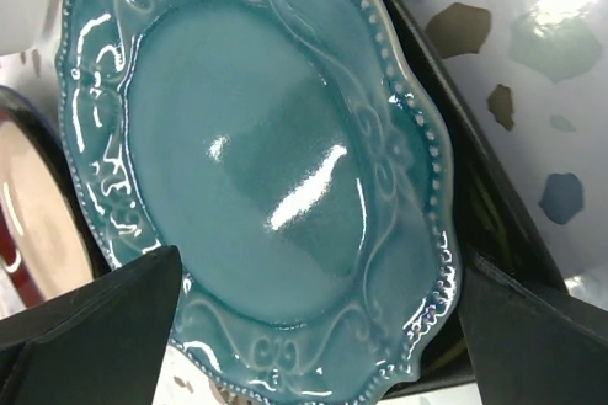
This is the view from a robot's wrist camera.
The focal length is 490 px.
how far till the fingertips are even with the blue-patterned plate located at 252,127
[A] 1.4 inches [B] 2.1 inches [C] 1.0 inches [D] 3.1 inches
[B]
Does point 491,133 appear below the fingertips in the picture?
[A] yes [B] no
[B]
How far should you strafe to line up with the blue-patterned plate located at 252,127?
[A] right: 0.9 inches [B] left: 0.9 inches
[B]
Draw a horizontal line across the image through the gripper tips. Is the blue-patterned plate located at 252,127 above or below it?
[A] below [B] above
[B]
